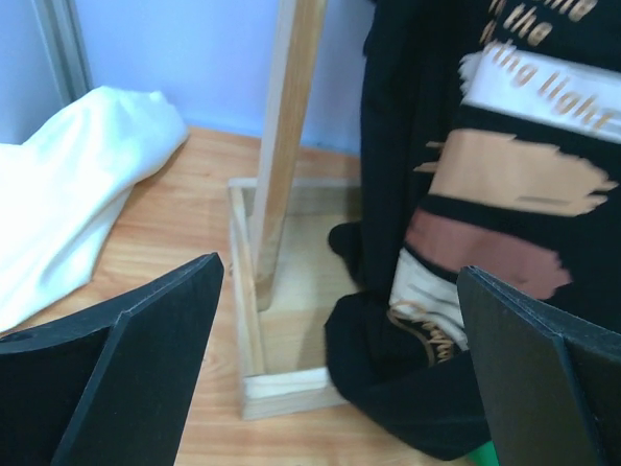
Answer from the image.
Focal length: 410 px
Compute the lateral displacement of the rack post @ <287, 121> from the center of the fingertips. 0.034 metres to the left, more or less.
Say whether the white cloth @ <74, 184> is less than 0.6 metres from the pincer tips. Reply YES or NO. YES
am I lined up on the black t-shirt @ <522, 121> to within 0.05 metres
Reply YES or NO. NO
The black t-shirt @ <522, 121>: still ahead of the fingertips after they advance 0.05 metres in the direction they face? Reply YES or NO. YES
